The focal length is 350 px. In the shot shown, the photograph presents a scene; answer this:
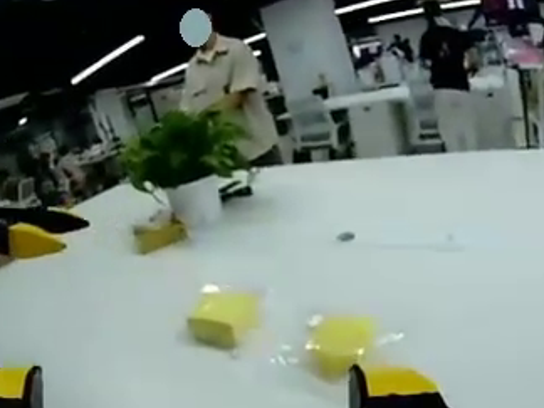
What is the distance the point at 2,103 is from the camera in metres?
4.348

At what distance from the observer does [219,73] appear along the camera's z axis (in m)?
1.792

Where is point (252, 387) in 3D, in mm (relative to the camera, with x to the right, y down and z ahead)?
(-14, 215, 380)

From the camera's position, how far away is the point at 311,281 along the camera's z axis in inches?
22.88

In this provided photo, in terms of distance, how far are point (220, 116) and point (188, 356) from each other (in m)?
0.685

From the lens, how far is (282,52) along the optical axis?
5.737 m

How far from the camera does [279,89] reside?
593.3 centimetres

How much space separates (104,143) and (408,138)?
4587 millimetres

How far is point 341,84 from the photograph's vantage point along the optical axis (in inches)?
224.35

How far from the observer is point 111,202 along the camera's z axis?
1.662 m

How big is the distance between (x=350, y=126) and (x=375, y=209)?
2.744 metres

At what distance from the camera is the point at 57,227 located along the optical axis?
0.304 meters

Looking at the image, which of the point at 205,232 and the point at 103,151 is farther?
the point at 103,151

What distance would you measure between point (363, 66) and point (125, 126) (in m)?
4.200

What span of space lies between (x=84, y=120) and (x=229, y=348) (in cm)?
583.9

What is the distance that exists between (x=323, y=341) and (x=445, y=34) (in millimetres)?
2814

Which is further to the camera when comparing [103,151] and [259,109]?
[103,151]

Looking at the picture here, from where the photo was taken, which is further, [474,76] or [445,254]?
[474,76]

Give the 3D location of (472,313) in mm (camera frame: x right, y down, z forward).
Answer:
(272, 136, 400)

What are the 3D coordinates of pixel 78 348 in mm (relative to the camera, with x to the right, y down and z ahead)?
(-319, 249, 502)

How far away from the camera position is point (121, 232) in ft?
3.594

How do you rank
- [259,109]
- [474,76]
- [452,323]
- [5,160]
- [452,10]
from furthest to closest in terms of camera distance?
[452,10] → [5,160] → [474,76] → [259,109] → [452,323]

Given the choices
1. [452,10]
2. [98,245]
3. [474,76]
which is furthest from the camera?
[452,10]
